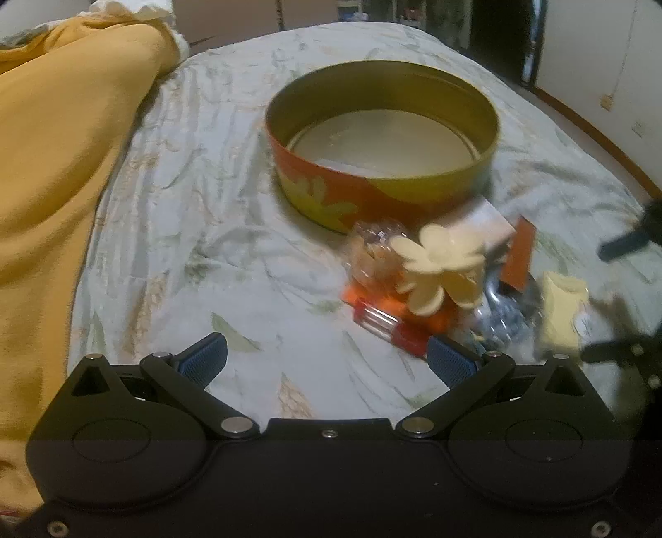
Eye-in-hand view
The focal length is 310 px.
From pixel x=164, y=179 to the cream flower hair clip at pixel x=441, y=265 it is 36.4 centimeters.
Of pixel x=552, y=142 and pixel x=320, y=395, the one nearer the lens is pixel x=320, y=395.
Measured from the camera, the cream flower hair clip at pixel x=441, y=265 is 20.4 centimeters away.
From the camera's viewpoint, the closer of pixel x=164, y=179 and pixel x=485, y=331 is pixel x=485, y=331.
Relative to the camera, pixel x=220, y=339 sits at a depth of 13.6 centimeters.
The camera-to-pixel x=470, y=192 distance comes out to 27.1 centimeters.
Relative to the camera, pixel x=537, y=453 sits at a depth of 4.2 centimeters.
